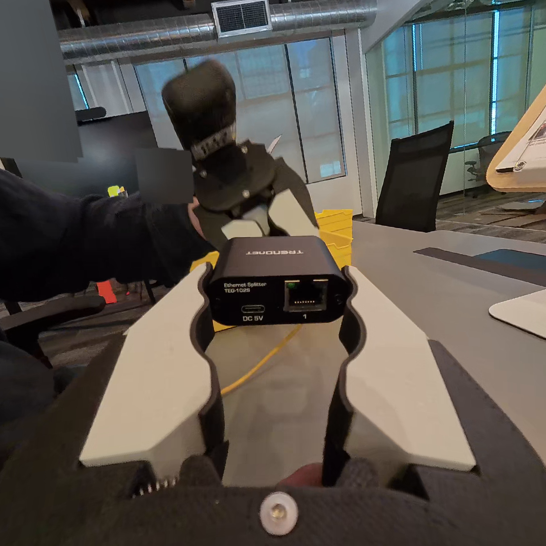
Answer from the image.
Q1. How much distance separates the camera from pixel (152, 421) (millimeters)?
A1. 65 mm.

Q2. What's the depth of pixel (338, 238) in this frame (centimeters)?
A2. 57.4 cm.

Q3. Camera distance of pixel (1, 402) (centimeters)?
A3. 28.4 cm.

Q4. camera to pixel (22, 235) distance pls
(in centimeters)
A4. 42.2 cm.

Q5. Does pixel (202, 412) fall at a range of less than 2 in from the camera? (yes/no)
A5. No.

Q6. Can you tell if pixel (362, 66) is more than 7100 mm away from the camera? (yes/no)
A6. No.

